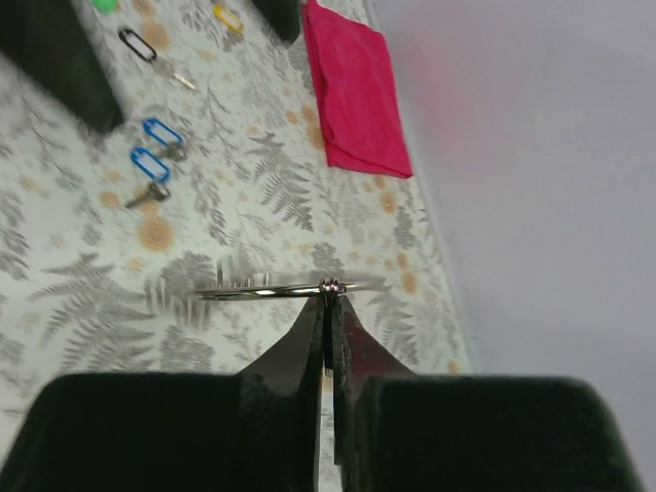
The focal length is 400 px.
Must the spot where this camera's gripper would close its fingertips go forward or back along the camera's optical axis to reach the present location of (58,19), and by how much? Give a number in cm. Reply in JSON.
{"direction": "back", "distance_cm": 6.7}

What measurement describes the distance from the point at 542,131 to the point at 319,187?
0.375m

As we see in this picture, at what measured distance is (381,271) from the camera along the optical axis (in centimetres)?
66.2

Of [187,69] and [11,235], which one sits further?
[187,69]

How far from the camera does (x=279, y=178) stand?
57.2 cm

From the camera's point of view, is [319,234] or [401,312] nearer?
[319,234]

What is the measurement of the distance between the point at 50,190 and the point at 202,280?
0.567 feet

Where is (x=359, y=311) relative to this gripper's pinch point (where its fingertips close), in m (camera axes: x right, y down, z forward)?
(0.042, 0.073, 0.458)

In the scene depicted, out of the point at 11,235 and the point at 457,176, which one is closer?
the point at 11,235

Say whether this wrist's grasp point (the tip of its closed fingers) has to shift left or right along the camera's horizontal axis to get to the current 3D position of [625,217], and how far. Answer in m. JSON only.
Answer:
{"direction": "right", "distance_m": 0.430}

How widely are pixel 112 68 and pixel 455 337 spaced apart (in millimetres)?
678

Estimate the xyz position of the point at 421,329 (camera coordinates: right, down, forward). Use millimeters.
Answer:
(156, 136, 693)

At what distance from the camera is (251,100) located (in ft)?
1.885

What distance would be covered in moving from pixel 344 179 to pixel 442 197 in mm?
240

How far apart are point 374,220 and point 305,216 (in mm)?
146

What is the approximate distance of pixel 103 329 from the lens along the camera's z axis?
0.384 metres

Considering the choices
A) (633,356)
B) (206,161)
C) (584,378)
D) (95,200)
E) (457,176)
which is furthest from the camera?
(457,176)

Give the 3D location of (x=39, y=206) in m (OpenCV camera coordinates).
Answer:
(-0.277, -0.042, 0.376)

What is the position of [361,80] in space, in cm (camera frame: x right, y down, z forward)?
(5.3, -30.7, 72.1)

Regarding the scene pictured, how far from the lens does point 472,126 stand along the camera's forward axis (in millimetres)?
732

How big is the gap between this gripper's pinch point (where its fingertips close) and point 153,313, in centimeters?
33.0

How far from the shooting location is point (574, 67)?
1.970ft

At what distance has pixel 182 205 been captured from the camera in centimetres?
46.9

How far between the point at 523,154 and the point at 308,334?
0.684 meters

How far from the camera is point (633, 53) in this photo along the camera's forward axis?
0.548 meters

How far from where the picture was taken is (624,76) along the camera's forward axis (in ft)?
1.832

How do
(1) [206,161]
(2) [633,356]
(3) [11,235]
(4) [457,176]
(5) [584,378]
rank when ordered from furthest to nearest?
(4) [457,176] → (5) [584,378] → (2) [633,356] → (1) [206,161] → (3) [11,235]
